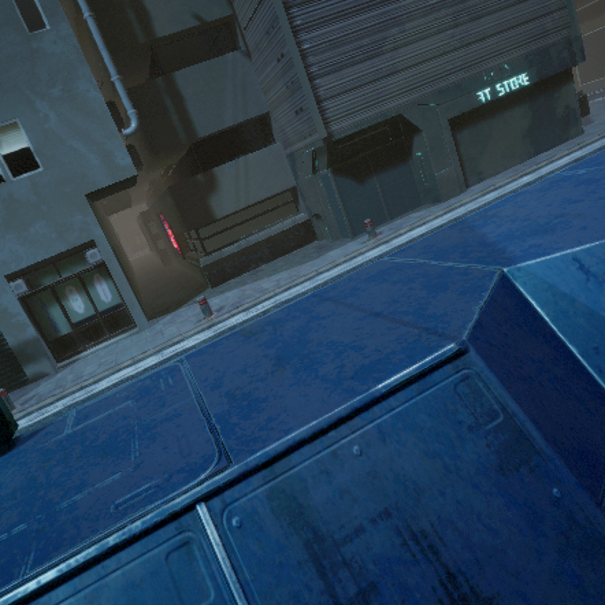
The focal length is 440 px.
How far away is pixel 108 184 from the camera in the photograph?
36.7ft

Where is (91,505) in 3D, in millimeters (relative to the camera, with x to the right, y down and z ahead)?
(-641, 612, 1269)

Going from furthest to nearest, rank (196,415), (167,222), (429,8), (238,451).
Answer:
1. (167,222)
2. (429,8)
3. (196,415)
4. (238,451)

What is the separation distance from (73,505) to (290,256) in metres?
13.2

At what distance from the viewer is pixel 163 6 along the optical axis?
12398 mm

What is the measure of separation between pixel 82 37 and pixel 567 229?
22.2 meters

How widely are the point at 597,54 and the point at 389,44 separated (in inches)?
1138

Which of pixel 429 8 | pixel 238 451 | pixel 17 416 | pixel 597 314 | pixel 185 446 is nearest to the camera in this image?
pixel 238 451

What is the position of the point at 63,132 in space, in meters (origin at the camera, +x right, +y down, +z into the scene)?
(-6.15, -4.38, 10.59)

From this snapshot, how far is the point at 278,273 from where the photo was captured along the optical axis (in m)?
12.7

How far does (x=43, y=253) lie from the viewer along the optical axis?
1081cm

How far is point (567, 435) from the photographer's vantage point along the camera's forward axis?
4.62 ft

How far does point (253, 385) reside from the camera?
166 cm

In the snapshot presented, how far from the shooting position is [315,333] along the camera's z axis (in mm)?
1929

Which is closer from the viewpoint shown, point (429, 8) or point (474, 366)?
point (474, 366)

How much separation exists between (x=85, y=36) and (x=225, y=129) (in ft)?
32.8

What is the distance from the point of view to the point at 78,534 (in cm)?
116

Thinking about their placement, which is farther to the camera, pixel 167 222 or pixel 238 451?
pixel 167 222

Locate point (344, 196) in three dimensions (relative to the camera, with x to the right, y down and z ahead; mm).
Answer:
(1168, -3155, 13129)

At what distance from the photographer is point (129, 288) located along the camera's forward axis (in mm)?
11771

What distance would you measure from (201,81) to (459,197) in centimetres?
849

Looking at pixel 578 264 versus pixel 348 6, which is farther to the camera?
pixel 348 6

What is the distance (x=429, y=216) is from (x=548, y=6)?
7715 millimetres
